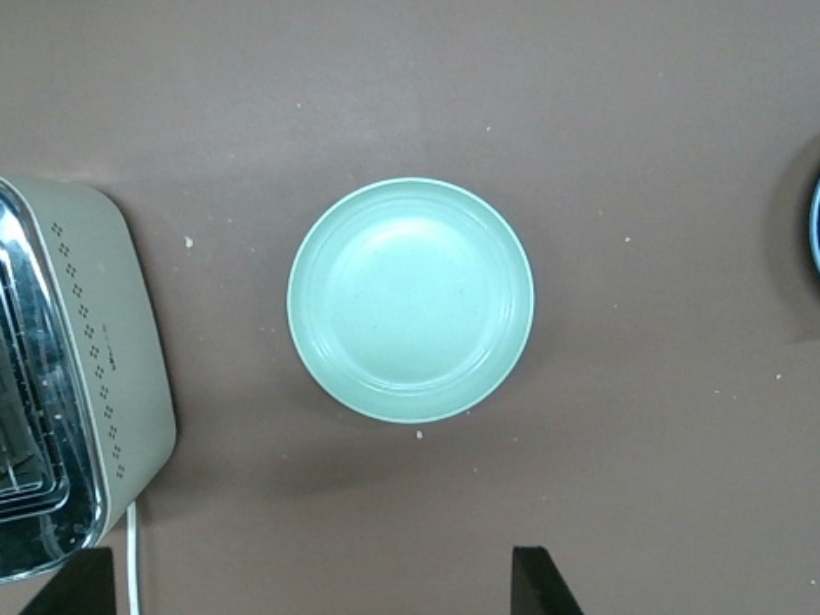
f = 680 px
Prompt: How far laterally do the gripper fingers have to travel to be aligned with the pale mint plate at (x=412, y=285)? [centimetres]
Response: 5.4 centimetres to the right

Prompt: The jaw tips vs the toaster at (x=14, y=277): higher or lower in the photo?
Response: lower

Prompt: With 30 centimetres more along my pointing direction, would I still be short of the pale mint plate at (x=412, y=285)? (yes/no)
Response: yes

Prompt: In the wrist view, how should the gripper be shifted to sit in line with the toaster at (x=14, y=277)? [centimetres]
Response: 18.5 centimetres to the left, 6.0 centimetres up

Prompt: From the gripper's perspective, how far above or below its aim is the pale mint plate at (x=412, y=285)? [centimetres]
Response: 4.5 centimetres up

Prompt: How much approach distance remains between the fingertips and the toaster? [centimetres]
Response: approximately 22.1 centimetres

